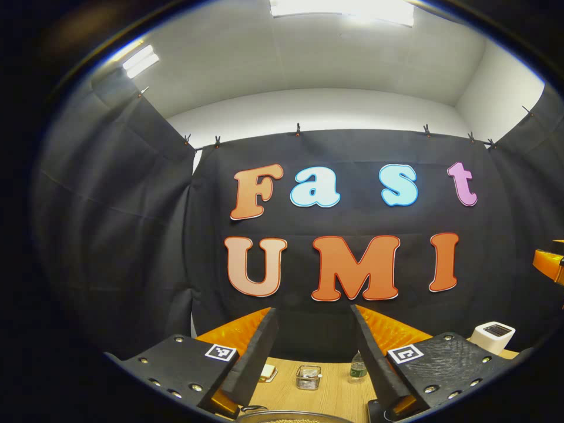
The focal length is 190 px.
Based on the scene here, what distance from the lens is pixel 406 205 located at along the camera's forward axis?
0.576 m

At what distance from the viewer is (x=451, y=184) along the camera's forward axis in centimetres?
50.3

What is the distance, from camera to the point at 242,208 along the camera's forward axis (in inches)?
30.35

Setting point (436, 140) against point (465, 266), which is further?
point (436, 140)

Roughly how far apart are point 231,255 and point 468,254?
35.58 inches

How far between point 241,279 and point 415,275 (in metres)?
0.646

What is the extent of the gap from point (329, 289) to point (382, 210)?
37.5cm

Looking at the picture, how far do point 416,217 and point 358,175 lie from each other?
0.300m

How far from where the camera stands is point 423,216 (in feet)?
1.729

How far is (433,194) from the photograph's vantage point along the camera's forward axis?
0.535 metres

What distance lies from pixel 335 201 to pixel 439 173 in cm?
47.1

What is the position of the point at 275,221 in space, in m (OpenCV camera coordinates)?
(-0.025, 0.046, 0.736)

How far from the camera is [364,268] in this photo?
21.96 inches

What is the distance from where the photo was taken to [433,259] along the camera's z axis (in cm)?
45.6

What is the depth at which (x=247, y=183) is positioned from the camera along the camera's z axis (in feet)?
2.610

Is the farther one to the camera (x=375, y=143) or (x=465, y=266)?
(x=375, y=143)

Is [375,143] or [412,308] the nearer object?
[412,308]

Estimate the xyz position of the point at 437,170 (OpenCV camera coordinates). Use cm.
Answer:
(62.2, -20.2, 55.5)

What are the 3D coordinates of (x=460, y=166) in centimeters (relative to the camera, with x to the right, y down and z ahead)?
(73.3, -22.7, 49.6)

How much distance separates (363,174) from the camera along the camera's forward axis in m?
0.698

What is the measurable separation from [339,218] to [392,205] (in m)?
0.209
